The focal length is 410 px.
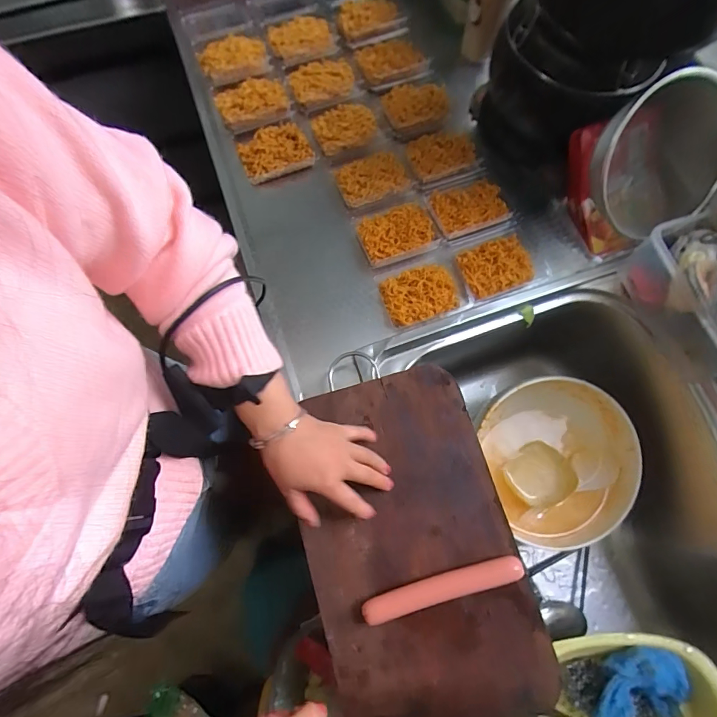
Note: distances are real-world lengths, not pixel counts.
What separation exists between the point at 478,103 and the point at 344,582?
68.6cm

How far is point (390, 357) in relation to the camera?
0.527 meters

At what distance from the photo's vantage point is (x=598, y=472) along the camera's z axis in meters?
0.610

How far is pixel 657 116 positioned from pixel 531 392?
400 millimetres

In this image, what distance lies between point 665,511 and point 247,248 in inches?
28.72

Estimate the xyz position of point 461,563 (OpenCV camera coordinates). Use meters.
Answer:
(0.108, 0.214, 0.424)

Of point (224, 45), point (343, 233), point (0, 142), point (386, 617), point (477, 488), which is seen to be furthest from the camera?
point (224, 45)

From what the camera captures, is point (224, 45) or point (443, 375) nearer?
point (443, 375)

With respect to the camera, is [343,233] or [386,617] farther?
[343,233]

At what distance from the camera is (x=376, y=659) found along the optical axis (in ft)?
1.331

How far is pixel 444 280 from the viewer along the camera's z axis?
1.748 feet

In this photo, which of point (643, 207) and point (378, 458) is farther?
point (643, 207)

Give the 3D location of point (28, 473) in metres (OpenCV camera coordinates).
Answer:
(-0.152, 0.053, 0.187)

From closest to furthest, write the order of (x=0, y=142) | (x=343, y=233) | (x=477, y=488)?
1. (x=0, y=142)
2. (x=477, y=488)
3. (x=343, y=233)

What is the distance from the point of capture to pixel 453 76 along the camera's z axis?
69.5 cm

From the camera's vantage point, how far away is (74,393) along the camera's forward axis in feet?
0.696

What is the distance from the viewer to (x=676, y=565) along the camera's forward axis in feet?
2.264

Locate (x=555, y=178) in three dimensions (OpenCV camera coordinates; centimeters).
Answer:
(28.4, -25.9, 58.5)

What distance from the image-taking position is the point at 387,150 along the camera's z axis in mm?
591

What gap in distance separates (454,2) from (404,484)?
29.53 inches

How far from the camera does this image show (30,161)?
0.668 feet

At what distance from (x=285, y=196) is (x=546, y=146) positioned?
377mm

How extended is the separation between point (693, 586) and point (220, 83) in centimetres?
111.3
